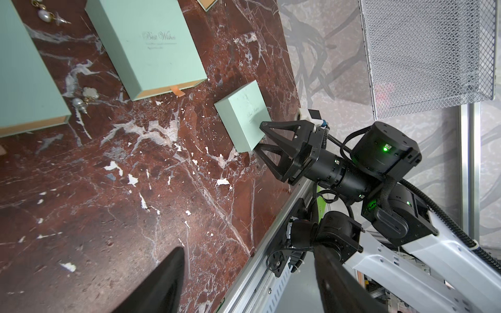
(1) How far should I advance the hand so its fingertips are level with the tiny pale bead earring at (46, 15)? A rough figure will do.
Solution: 12 cm
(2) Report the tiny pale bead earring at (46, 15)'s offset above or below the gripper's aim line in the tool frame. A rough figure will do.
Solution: 12 cm up
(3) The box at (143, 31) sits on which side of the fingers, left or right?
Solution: Left
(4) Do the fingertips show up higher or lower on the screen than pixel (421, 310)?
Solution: Higher
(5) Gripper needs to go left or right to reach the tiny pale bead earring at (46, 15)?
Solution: Left
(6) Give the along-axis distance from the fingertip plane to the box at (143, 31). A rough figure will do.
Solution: 16 cm
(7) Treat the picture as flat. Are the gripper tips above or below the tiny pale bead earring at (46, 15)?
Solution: Below
